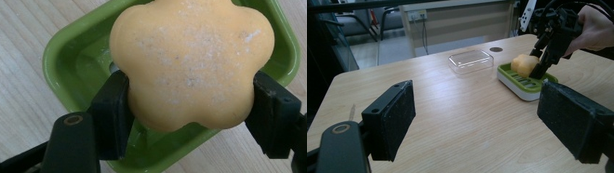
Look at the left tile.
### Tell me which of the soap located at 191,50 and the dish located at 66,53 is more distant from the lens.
the dish

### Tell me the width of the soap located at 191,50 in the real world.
5.5 cm

